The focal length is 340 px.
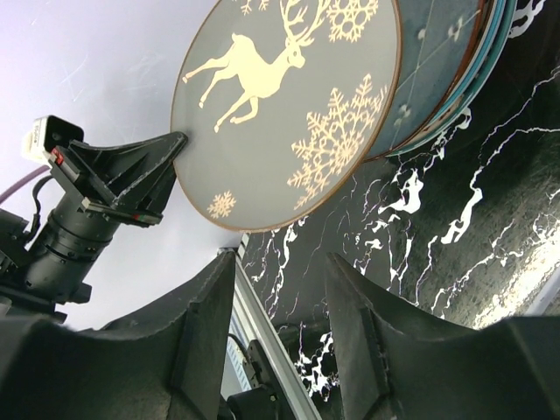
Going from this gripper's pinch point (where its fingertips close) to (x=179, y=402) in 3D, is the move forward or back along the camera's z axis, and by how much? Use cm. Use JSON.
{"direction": "back", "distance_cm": 7.8}

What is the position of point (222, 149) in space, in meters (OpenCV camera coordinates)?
(-0.050, -0.053, 0.284)

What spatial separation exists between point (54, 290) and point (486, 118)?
1.328ft

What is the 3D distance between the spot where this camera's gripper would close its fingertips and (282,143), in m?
0.12

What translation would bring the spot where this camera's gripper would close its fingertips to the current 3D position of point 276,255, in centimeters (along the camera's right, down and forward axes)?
(-0.8, 4.3, 35.9)

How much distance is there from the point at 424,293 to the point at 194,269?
1.714 feet

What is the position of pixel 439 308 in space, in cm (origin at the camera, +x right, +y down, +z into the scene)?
(13.0, 7.9, 28.4)

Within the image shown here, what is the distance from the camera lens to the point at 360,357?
0.08 meters

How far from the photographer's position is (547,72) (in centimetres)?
22.2

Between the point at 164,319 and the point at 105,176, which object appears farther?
the point at 105,176

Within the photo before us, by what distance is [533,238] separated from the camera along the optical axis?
227 millimetres

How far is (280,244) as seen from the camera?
0.50m

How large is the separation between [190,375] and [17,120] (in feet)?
1.63

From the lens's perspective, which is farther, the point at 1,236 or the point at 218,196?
the point at 1,236

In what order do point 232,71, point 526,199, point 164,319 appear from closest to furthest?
point 164,319 → point 526,199 → point 232,71

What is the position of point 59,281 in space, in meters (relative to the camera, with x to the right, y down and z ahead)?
(-0.214, 0.064, 0.323)

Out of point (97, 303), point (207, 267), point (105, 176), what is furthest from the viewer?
point (97, 303)

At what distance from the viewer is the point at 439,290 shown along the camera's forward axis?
28.4 cm

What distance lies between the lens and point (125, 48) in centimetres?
43.1

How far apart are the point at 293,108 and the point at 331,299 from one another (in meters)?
0.16

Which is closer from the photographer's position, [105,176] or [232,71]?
[232,71]

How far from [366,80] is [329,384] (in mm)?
343

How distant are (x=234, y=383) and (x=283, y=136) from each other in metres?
0.52

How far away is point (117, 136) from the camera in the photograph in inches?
19.28

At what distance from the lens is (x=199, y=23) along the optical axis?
448mm

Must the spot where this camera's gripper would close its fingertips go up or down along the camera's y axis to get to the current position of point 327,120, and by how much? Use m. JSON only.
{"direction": "up", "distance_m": 0.081}

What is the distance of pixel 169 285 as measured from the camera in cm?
71.1
